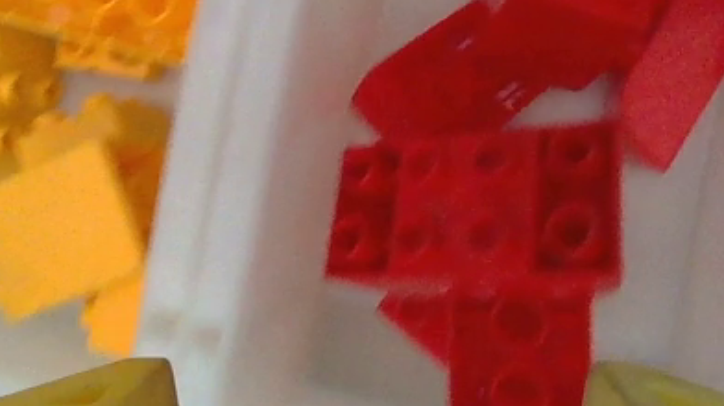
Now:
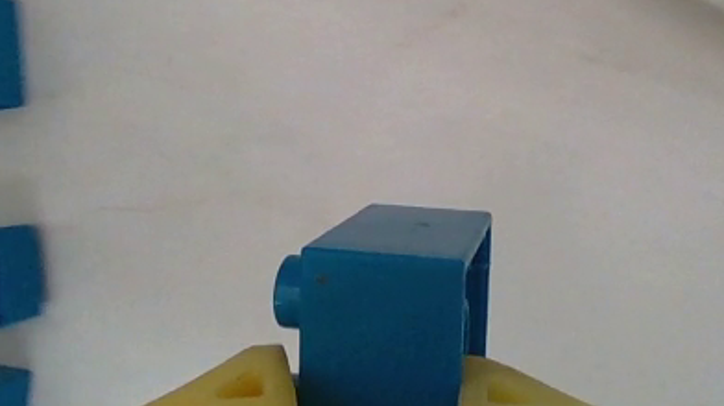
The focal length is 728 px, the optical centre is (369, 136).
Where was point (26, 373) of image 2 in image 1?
out of view
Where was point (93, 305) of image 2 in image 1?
out of view
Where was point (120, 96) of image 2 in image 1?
out of view
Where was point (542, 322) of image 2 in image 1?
out of view
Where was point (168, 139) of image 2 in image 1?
out of view
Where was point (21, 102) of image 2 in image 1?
out of view
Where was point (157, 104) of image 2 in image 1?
out of view
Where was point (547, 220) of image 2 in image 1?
out of view
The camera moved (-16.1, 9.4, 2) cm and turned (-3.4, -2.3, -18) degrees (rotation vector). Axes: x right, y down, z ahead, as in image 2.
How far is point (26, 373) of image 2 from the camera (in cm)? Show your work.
In image 1: out of view, so can't triangulate
Depth ≈ 24.8 cm
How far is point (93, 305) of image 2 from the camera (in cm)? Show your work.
In image 1: out of view, so can't triangulate
Depth ≈ 24.6 cm
